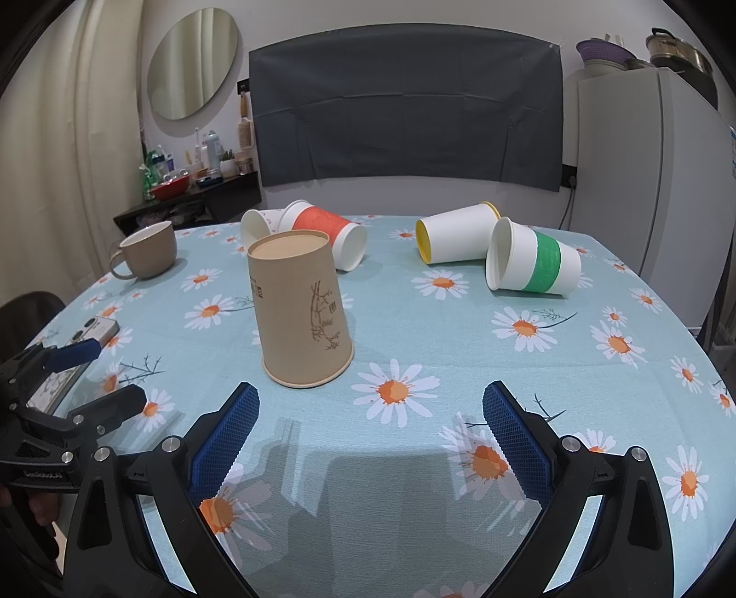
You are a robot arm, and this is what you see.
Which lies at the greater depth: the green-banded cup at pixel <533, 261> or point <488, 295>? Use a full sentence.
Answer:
Between the green-banded cup at pixel <533, 261> and point <488, 295>, the more distant from the lens is point <488, 295>.
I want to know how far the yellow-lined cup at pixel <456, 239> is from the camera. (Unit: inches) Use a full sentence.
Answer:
Relative to the camera, the yellow-lined cup at pixel <456, 239> sits at a depth of 11.5 inches.
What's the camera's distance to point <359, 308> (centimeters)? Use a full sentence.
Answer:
Point <359, 308> lies at roughly 25.5 centimeters from the camera.
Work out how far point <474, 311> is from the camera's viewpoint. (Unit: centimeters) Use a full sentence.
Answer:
Point <474, 311> appears at a camera distance of 24.2 centimeters.
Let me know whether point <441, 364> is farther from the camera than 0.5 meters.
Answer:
Nope
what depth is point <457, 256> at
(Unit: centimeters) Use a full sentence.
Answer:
Measured from the camera, point <457, 256> is 30.5 centimeters away.
